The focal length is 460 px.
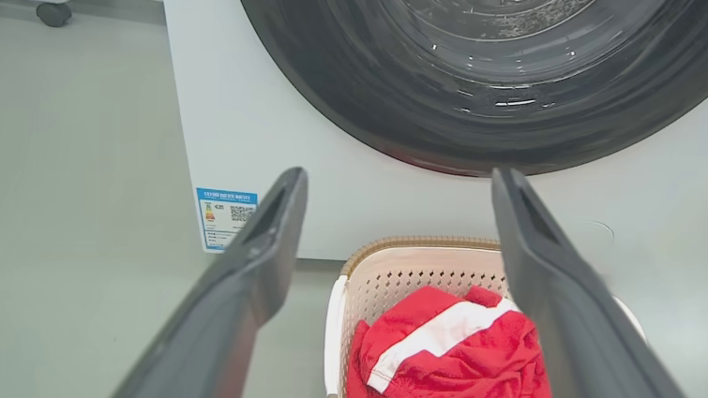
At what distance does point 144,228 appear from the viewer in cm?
65.8

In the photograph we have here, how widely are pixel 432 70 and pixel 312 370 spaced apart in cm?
35.9

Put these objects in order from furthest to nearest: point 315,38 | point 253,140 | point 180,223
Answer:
1. point 180,223
2. point 253,140
3. point 315,38

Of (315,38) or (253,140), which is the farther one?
(253,140)

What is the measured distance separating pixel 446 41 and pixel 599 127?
181 millimetres

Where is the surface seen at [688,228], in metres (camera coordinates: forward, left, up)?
(0.796, -0.621, -0.056)

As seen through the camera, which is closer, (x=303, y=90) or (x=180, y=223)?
(x=303, y=90)

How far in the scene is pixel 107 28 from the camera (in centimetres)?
105.8

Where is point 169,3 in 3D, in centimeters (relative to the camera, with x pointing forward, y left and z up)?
(38.9, 15.5, 16.5)

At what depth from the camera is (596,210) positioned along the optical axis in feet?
1.792

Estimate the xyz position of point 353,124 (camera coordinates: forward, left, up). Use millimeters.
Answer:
(433, 0, 71)

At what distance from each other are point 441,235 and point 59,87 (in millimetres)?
760

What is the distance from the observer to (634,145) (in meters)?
0.476

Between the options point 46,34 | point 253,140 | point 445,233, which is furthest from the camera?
point 46,34

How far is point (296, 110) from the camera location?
450 mm

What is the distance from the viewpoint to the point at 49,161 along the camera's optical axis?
2.392 feet

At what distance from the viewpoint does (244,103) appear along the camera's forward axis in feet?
1.472

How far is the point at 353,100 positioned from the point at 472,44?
12.8 centimetres

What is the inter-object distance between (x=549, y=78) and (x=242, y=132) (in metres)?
0.313

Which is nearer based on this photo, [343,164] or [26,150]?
[343,164]

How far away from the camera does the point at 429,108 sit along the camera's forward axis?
0.429 m

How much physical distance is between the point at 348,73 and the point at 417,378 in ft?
1.025

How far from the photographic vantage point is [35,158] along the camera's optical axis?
2.388 ft
